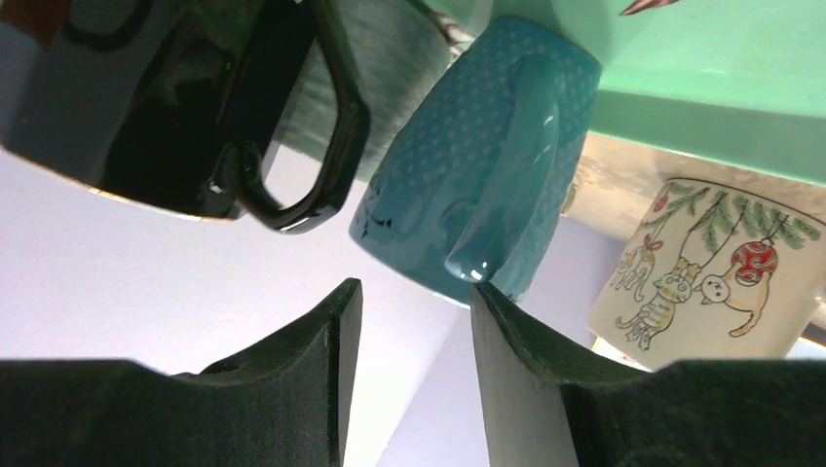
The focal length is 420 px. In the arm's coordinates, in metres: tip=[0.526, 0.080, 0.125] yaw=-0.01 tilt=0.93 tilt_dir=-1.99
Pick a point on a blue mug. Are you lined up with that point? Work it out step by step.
Blue mug: pixel (457, 214)
Where the gripper would land if lowered straight down: (438, 242)
Offset right in the picture ≈ 0.001 m
Offset up in the picture ≈ 0.000 m
Picture right, in the arm's axes = (cos(yaw), sin(yaw)) = (cos(-0.01), sin(-0.01)) = (1.000, -0.010)
Picture up, in the arm's axes = (-sin(yaw), cos(yaw)) = (0.010, 1.000)
Move = offset right × picture right + offset up × picture up = 0.001 × (1.000, -0.010) + 0.000 × (0.010, 1.000) = (0.001, 0.000) m
Goal = tip + move = (0.526, 0.080) + (0.001, 0.000) = (0.527, 0.080) m
Length of the move = √(0.001² + 0.000²) = 0.001 m
Lined up (within 0.02 m)? 0.001 < 0.02, so yes
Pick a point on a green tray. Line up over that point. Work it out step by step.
Green tray: pixel (712, 85)
Where the gripper would land if lowered straight down: (438, 242)
Offset right in the picture ≈ 0.053 m
Offset up in the picture ≈ 0.005 m
Picture right, in the arm's axes = (cos(yaw), sin(yaw)) = (cos(-0.01), sin(-0.01)) = (1.000, -0.010)
Picture up, in the arm's axes = (-sin(yaw), cos(yaw)) = (0.010, 1.000)
Move = offset right × picture right + offset up × picture up = 0.053 × (1.000, -0.010) + 0.005 × (0.010, 1.000) = (0.053, 0.004) m
Goal = tip + move = (0.526, 0.080) + (0.053, 0.004) = (0.579, 0.084) m
Length of the move = √(0.053² + 0.004²) = 0.053 m
Lined up before the move (within 0.02 m)? 0.053 ≥ 0.02, so no
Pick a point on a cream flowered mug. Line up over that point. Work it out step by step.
Cream flowered mug: pixel (712, 289)
Where the gripper would land if lowered straight down: (438, 242)
Offset right in the picture ≈ 0.149 m
Offset up in the picture ≈ -0.071 m
Picture right, in the arm's axes = (cos(yaw), sin(yaw)) = (cos(-0.01), sin(-0.01)) = (1.000, -0.010)
Picture up, in the arm's axes = (-sin(yaw), cos(yaw)) = (0.010, 1.000)
Move = offset right × picture right + offset up × picture up = 0.149 × (1.000, -0.010) + (-0.071) × (0.010, 1.000) = (0.148, -0.072) m
Goal = tip + move = (0.526, 0.080) + (0.148, -0.072) = (0.674, 0.008) m
Length of the move = √(0.148² + (-0.072)²) = 0.165 m
Lined up before the move (within 0.02 m)? 0.165 ≥ 0.02, so no
